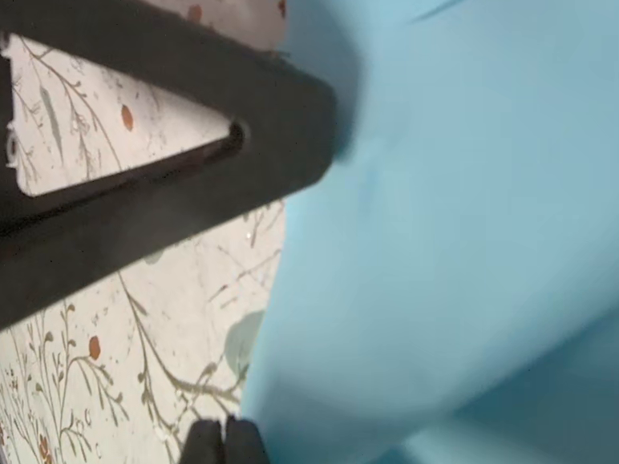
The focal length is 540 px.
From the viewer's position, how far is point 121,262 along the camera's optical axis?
0.08 metres

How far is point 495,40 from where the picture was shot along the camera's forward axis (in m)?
0.06

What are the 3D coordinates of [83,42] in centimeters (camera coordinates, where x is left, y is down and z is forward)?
(3.1, -2.4, 6.7)

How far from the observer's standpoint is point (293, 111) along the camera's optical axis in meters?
0.08

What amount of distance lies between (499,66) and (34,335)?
0.24 m

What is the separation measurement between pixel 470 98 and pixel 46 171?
185 millimetres

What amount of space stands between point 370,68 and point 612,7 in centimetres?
3.4

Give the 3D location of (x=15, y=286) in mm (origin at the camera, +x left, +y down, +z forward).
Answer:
(43, 7, 76)

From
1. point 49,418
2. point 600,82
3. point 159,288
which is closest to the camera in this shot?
point 600,82

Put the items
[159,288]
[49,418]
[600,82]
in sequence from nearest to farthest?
[600,82]
[159,288]
[49,418]

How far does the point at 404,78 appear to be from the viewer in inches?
3.05

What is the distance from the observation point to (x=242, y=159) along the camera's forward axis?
0.08 meters

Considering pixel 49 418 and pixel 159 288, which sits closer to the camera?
pixel 159 288

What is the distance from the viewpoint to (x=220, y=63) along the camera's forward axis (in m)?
0.08

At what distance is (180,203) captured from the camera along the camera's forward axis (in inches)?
3.24

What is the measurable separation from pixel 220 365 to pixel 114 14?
8.7 cm

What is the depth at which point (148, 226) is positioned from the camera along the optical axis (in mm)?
82

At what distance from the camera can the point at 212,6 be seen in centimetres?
11.2

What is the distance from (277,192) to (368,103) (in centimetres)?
2.0

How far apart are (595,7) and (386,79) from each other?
0.03 metres

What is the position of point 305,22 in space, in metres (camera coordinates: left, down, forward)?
(0.001, -0.035, 0.092)

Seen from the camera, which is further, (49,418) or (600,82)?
(49,418)
